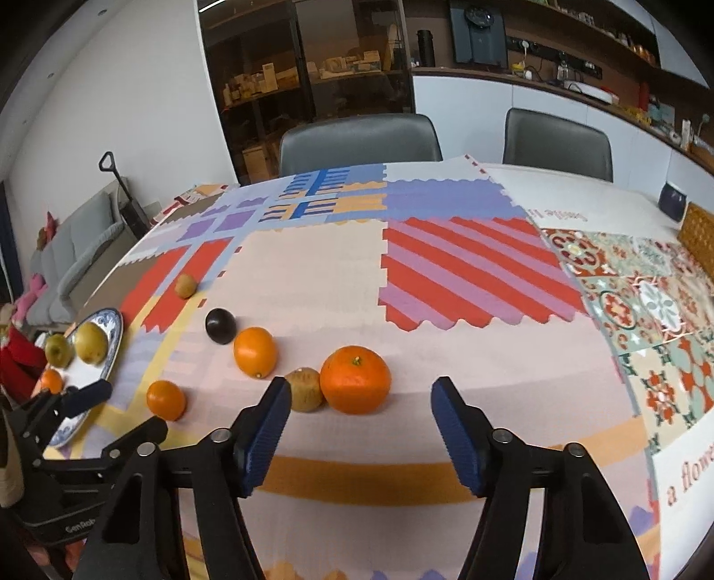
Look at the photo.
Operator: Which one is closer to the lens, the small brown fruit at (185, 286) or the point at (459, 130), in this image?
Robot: The small brown fruit at (185, 286)
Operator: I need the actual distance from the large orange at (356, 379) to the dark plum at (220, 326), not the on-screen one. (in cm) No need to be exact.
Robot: About 13 centimetres
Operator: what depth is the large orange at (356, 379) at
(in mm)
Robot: About 141 millimetres
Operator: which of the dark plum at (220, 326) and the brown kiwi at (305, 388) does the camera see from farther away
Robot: The dark plum
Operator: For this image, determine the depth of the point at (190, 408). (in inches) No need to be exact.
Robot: About 7 inches
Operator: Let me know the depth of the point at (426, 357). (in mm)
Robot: About 181 millimetres
